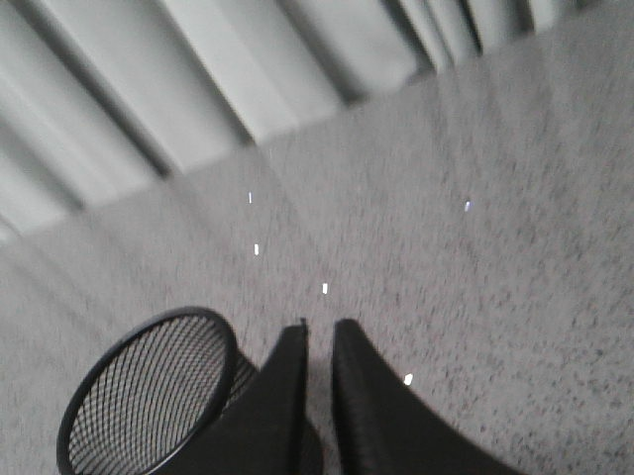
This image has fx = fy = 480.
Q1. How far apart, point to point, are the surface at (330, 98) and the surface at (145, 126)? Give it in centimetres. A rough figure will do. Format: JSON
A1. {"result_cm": 26}

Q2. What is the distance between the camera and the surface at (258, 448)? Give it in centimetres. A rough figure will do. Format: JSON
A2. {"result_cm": 7}

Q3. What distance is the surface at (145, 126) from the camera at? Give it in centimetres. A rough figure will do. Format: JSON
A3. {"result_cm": 66}

